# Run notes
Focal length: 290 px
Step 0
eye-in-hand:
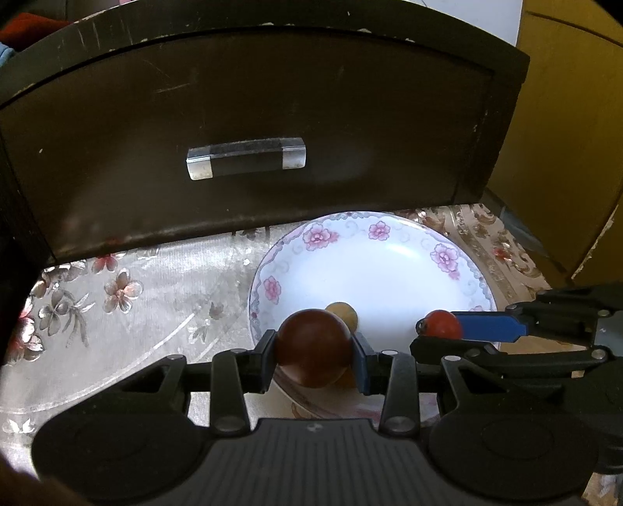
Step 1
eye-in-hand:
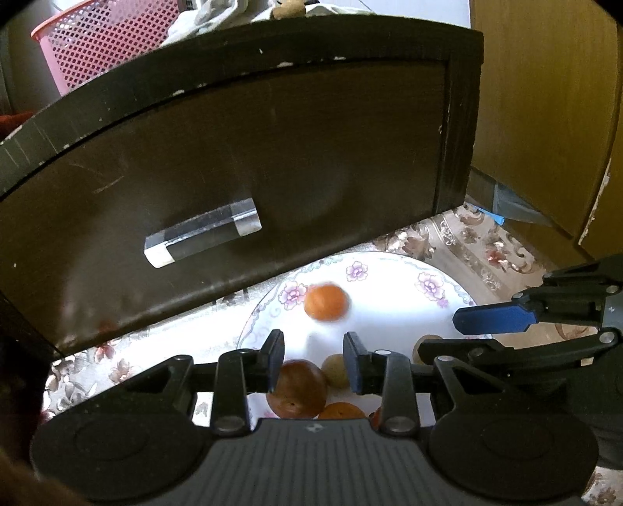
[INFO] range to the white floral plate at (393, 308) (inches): 9.0
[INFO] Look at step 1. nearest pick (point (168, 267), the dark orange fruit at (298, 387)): dark orange fruit at (298, 387)
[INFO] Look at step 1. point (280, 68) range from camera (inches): 6.0
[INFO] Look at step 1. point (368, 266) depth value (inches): 9.5
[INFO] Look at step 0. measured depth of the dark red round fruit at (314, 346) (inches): 4.9
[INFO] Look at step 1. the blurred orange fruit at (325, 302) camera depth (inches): 8.7
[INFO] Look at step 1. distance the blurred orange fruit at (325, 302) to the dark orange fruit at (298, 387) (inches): 3.0
